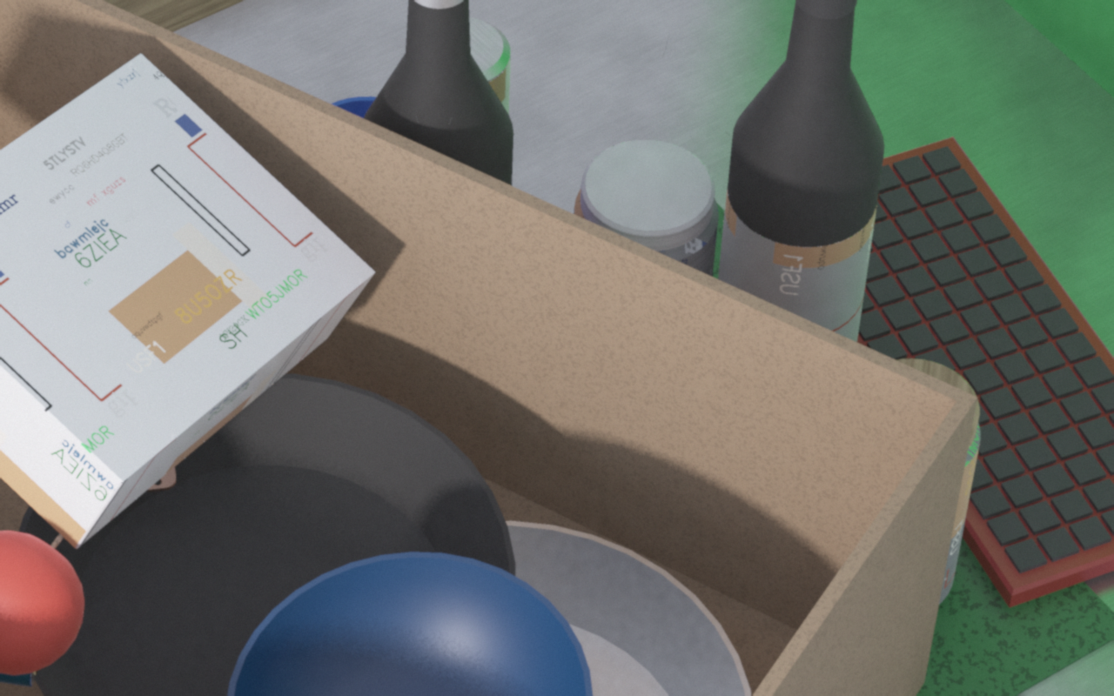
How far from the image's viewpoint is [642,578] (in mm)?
1762

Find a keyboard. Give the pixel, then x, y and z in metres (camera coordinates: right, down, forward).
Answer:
(1013,358), at (0.245, 0.006, 1.900)

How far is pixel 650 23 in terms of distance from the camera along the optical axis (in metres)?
2.090

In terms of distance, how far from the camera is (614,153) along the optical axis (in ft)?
6.011

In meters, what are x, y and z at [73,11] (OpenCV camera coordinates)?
(-0.242, -0.168, 1.773)

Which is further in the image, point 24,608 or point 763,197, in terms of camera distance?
point 763,197

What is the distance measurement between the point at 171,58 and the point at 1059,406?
50.6 centimetres

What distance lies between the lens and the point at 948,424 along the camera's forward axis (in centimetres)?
160.1

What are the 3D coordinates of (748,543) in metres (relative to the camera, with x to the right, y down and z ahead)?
(0.095, 0.097, 1.766)

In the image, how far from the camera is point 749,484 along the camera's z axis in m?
1.734

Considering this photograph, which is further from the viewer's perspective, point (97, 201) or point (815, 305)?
point (815, 305)

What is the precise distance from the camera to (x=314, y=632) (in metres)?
1.630

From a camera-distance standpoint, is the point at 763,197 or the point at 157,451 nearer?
the point at 157,451

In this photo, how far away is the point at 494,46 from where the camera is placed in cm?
188.0

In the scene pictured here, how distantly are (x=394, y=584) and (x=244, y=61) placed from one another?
515mm

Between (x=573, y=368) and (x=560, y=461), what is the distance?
0.247ft

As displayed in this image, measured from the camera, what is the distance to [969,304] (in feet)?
6.317

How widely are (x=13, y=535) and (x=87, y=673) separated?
0.122 meters
